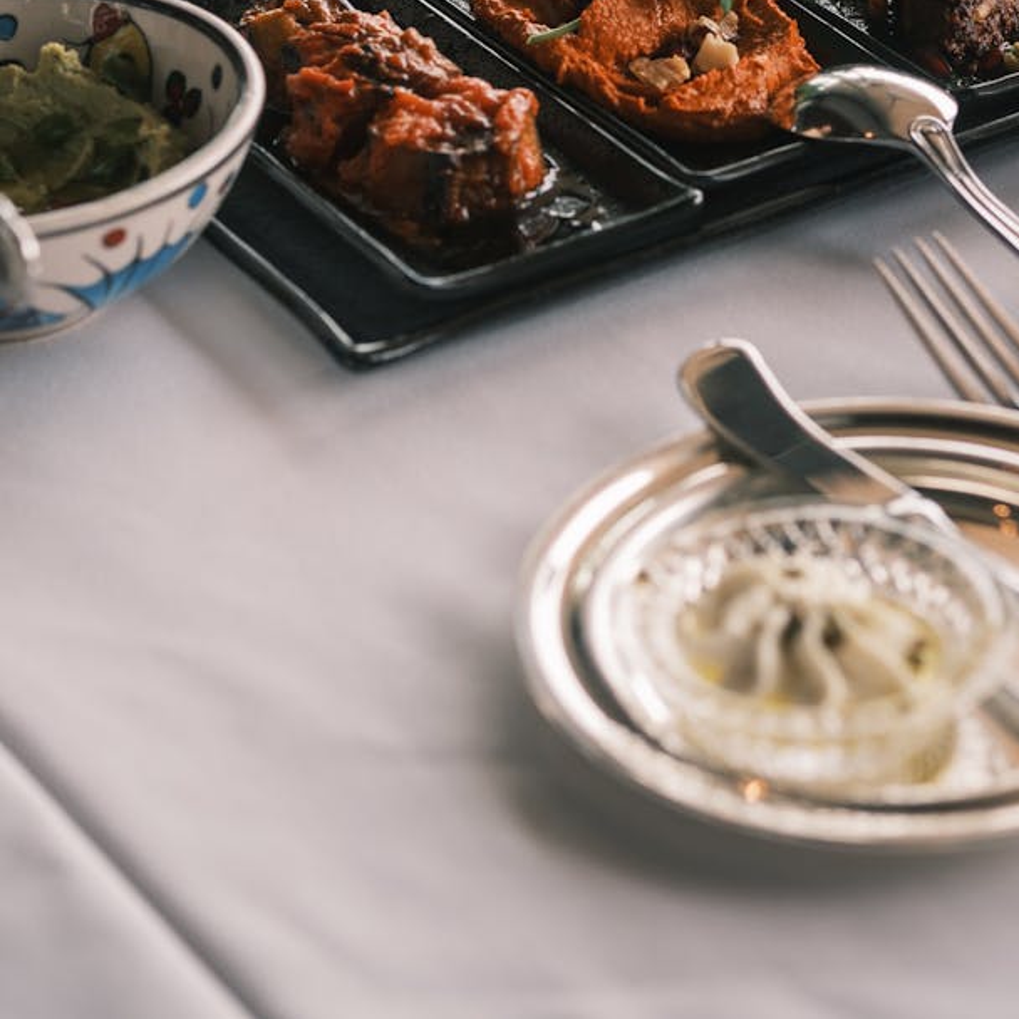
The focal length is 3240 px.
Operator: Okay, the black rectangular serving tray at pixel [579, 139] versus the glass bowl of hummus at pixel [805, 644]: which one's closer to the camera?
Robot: The glass bowl of hummus
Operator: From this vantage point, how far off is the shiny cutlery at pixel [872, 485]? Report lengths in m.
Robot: About 0.695 meters
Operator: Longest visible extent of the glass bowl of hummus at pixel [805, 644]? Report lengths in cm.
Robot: About 8.4 centimeters
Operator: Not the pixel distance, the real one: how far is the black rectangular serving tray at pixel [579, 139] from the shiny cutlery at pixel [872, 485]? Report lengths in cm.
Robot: About 16.0 centimeters
